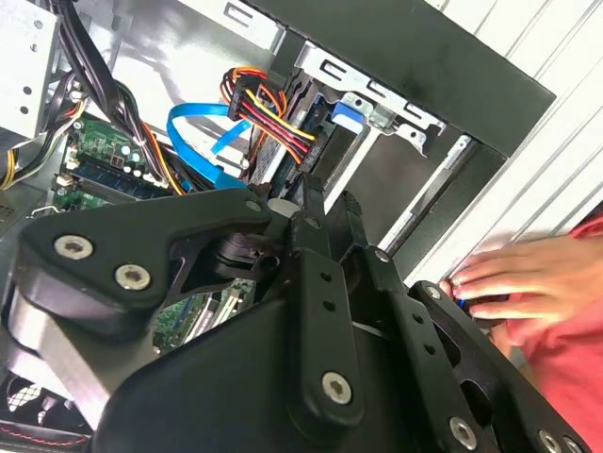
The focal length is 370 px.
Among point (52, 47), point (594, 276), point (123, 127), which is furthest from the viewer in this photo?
point (594, 276)

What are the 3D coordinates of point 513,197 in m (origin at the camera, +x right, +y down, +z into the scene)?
(0.242, -0.030, 0.421)

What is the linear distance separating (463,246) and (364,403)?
1.419 ft

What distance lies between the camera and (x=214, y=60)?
0.320 metres

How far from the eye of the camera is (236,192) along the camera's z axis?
0.118 metres

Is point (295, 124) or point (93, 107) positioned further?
point (93, 107)

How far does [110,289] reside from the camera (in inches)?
2.60

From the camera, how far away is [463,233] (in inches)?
17.42

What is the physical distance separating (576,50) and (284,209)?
36.4 centimetres

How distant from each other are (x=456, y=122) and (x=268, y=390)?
0.163 metres

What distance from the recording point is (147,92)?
330mm

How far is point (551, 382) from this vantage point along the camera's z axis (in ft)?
2.023

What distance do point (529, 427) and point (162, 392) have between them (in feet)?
0.254

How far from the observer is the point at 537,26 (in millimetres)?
327

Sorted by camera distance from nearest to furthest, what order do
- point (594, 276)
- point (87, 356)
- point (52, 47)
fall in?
1. point (87, 356)
2. point (52, 47)
3. point (594, 276)

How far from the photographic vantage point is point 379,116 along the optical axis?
19.6 centimetres

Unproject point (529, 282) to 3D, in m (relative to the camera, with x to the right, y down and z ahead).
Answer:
(0.252, 0.064, 0.405)

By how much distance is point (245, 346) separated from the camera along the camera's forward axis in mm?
74

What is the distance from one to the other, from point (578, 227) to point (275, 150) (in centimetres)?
42.9

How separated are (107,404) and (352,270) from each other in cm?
8.9

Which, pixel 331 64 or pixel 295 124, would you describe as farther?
pixel 295 124

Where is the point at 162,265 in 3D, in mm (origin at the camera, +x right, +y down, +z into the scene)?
(-28, 9, 76)
